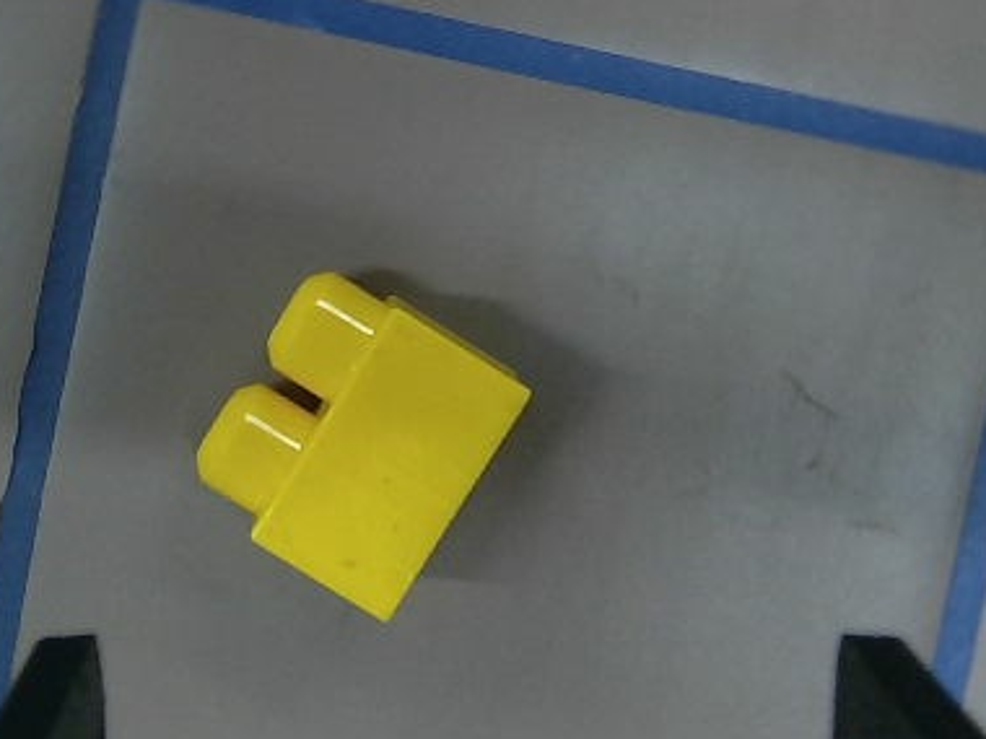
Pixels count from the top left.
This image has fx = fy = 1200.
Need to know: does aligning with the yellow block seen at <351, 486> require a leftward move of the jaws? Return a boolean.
True
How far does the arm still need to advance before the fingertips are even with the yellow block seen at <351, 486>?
4.3 inches or so.
